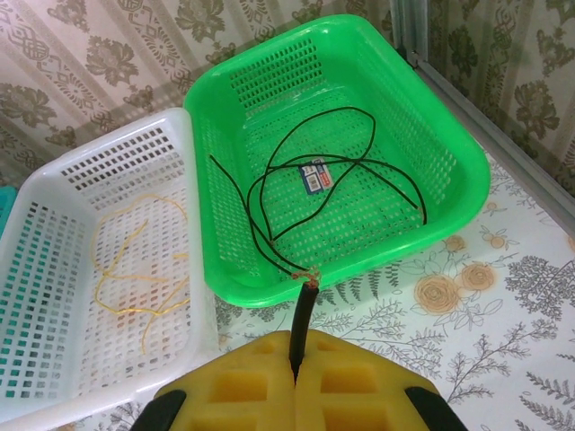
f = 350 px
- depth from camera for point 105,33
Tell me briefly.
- Relative to the camera, point 105,33 sits at a depth of 45.8 cm.
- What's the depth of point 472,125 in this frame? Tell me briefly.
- The estimated depth of point 472,125 from the camera is 47.7 cm.
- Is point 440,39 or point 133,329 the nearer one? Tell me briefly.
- In the comparison between point 440,39 and point 133,329, the closer to the camera is point 133,329.
